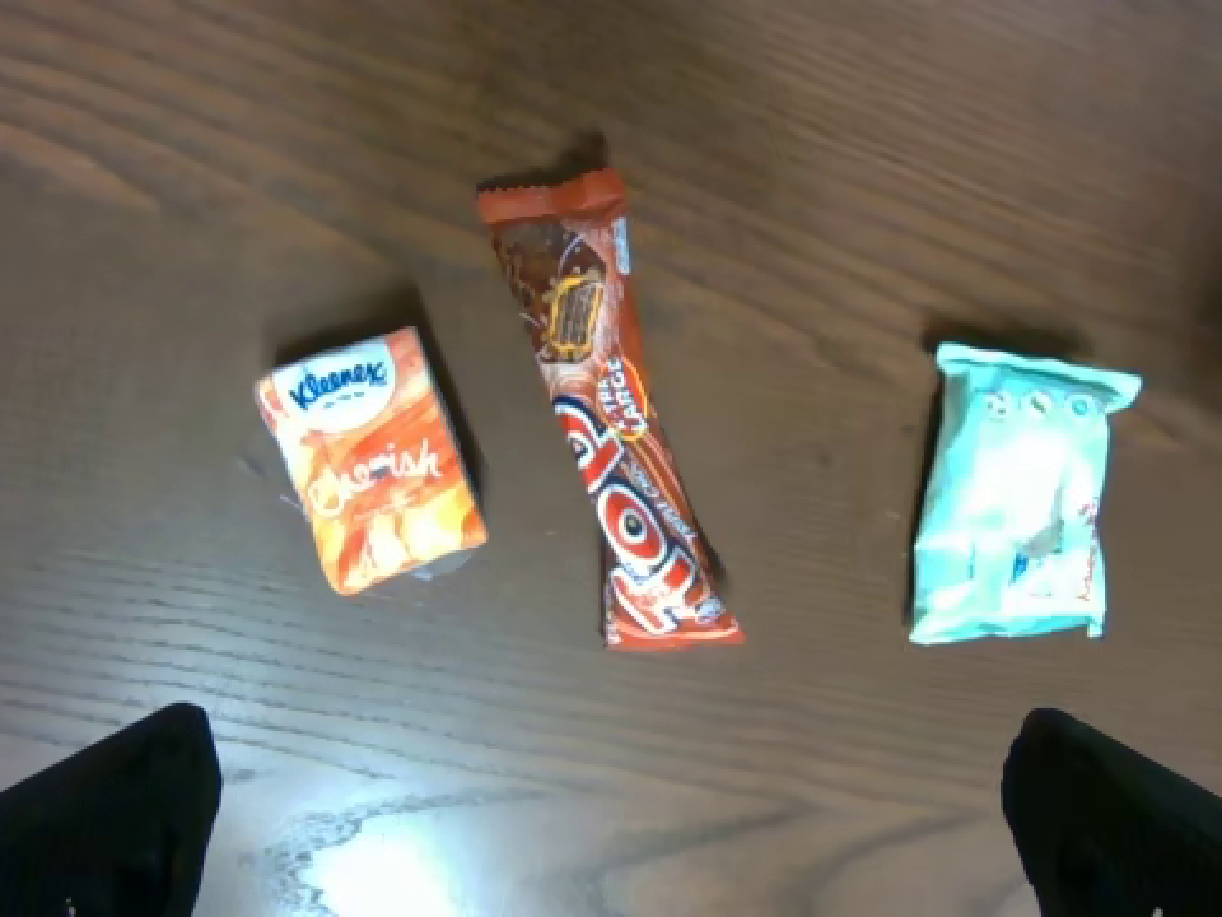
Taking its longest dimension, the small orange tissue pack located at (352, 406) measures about 7.2cm.
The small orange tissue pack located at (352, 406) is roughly 5.1cm across.
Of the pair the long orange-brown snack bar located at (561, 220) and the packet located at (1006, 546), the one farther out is the packet.
